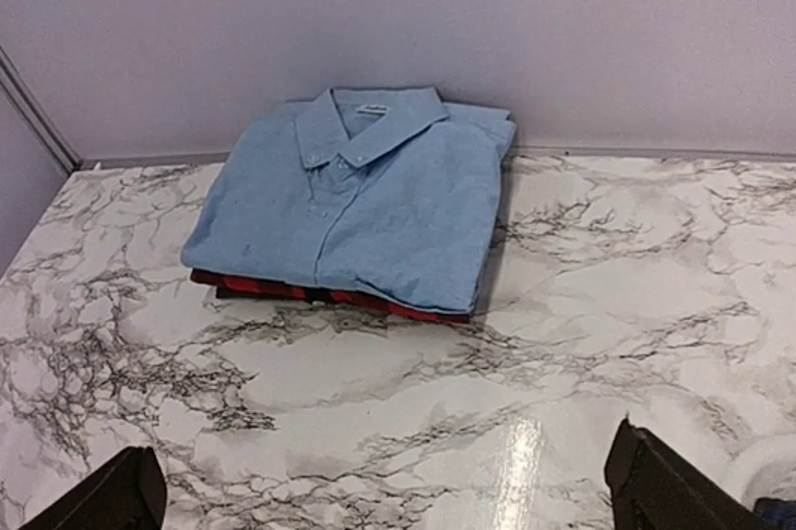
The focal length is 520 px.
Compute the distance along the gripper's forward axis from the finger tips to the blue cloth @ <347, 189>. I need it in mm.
356 mm
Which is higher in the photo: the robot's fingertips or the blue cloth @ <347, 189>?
the blue cloth @ <347, 189>
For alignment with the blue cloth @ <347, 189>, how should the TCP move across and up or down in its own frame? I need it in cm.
left by 1.9 cm, then down by 8.7 cm
